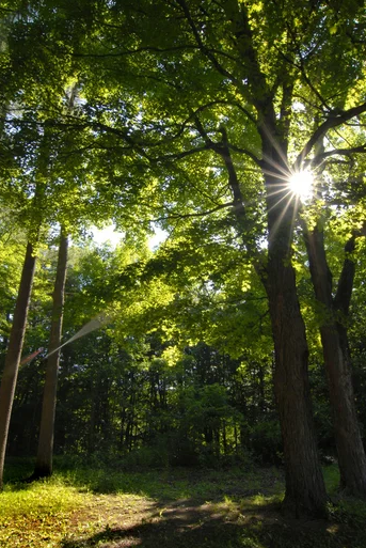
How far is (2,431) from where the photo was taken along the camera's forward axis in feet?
33.6

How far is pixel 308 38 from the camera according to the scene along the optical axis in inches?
186

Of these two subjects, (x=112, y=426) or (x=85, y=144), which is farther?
(x=112, y=426)

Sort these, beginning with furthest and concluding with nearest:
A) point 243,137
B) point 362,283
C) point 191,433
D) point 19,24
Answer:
point 191,433 → point 362,283 → point 243,137 → point 19,24

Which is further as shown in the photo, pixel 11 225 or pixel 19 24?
pixel 11 225

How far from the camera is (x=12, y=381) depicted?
10555 mm

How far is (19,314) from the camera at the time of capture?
1118 centimetres

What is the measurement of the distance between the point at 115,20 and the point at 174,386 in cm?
1999

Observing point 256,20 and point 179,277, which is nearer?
point 256,20

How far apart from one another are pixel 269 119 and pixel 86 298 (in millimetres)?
4678

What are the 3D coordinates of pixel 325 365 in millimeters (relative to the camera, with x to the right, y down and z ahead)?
(3227, 2065, 8662)

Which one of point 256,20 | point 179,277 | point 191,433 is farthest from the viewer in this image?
point 191,433

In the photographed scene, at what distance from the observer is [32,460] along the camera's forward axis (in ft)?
50.8

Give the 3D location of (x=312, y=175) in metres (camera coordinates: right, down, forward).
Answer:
(2.38, -1.82, 6.96)

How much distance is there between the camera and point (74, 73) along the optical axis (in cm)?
629

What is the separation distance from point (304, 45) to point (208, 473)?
45.7 feet

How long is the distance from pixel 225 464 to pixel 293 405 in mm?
11452

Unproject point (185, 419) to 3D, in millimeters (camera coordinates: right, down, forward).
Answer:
(90, 6438, 17020)

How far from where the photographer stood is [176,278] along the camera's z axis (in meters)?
7.31

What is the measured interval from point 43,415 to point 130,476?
3871 millimetres

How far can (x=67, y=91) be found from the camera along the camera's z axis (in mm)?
12390

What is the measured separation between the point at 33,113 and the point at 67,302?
10.5 feet

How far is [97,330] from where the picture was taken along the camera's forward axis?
22262 mm
